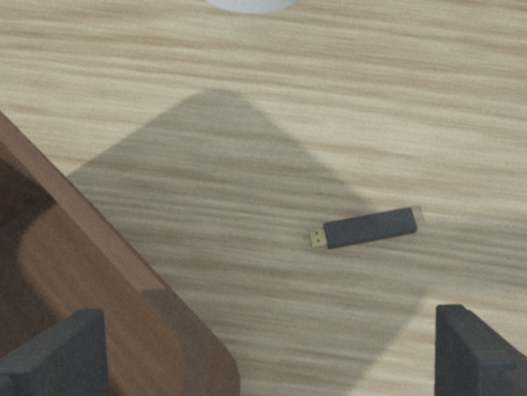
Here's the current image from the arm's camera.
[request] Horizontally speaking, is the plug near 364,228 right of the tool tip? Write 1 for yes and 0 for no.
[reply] 1
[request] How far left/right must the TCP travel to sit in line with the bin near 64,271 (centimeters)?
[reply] left: 9.5 centimeters
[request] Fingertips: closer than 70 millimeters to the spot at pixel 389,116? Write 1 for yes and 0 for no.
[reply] 0
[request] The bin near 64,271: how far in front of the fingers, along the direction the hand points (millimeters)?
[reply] 88 millimeters
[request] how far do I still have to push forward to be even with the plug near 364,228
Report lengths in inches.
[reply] 3.9 inches
